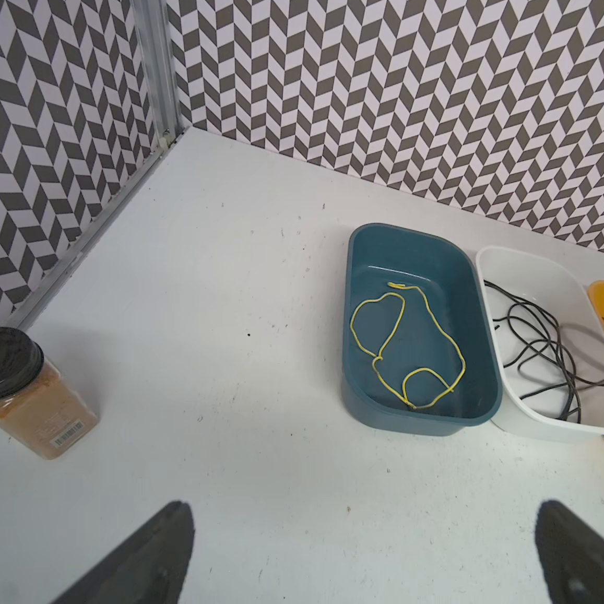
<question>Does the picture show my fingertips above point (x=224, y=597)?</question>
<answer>Yes</answer>
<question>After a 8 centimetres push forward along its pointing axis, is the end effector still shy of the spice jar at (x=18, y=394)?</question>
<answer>Yes</answer>
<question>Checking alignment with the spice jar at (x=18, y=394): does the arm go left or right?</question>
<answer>left</answer>
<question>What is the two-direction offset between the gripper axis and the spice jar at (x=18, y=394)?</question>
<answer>Left by 21.4 centimetres; down by 5.5 centimetres</answer>
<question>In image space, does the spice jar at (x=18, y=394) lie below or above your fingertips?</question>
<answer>Above</answer>
